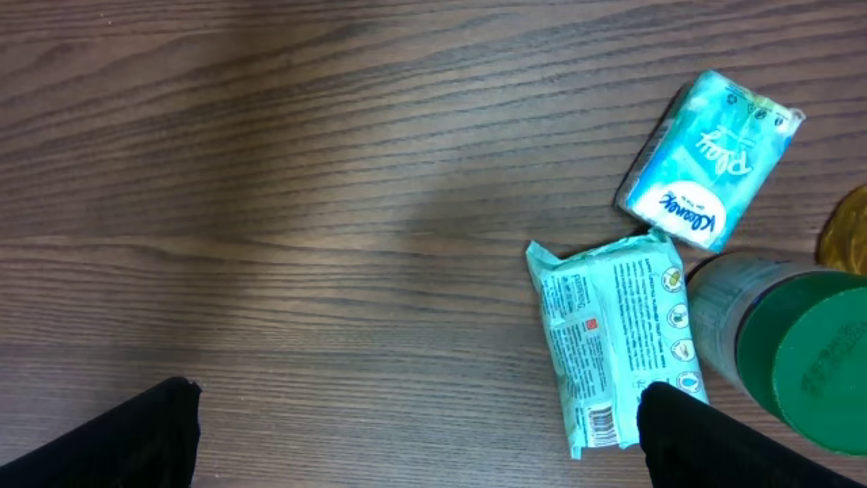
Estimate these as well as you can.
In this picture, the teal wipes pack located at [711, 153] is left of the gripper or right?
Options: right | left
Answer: right
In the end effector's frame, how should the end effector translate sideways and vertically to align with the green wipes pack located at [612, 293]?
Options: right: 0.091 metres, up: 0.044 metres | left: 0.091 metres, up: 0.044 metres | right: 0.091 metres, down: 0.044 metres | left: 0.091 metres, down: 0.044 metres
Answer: right: 0.091 metres, down: 0.044 metres
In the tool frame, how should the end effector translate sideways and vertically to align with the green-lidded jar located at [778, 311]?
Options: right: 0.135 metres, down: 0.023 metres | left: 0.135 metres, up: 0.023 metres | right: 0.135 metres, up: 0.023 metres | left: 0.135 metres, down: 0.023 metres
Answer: right: 0.135 metres, down: 0.023 metres
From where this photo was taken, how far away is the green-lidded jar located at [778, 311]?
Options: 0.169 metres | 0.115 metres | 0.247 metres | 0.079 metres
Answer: 0.169 metres
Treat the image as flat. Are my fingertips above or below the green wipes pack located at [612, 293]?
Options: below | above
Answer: below
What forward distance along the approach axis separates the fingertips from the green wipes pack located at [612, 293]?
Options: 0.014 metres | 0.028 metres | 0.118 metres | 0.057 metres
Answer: 0.118 metres
